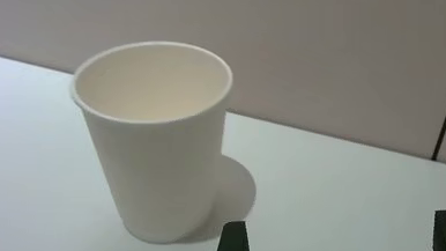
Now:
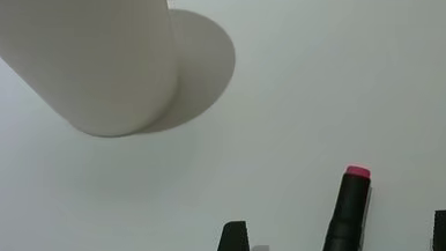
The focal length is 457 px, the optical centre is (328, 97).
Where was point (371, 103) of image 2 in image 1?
[356, 237]
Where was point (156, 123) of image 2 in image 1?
[191, 236]
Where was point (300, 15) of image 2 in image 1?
[307, 166]
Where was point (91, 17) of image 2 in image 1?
[181, 153]
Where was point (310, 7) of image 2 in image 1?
[315, 160]
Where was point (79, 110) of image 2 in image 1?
[142, 218]
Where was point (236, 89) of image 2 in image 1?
[254, 217]
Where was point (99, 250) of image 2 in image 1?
out of view
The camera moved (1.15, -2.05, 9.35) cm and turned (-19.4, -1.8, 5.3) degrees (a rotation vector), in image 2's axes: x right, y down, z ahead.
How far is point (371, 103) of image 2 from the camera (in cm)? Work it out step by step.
Match in image 1: (356, 237)
Lens distortion: small
Without the rotation = (356, 237) rotated by (19.4, 1.8, -5.3) degrees = (374, 75)
Parallax in y = 75 - 103 = -28 px
Pixels from centre = 75 - 97 = -22 px
Depth = (focal length · move down - pixels from centre · move ahead) / parallax = (457 · (-2.05) - (-22) · 9.35) / (-28) = (-936.85 - (-205.7)) / (-28) = -731.15 / (-28) = 26.1 cm
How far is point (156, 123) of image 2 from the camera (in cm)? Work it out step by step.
Match in image 1: (191, 236)
Lens distortion: small
Without the rotation = (191, 236) rotated by (19.4, 1.8, -5.3) degrees = (218, 88)
Parallax in x = 218 - 156 = 62 px
Pixels from centre = 218 - 328 = -110 px
Depth = (focal length · move right - pixels from centre · move ahead) / parallax = (457 · 1.15 - (-110) · 9.35) / 62 = (525.55 - (-1028.5)) / 62 = 1554.05 / 62 = 25.1 cm
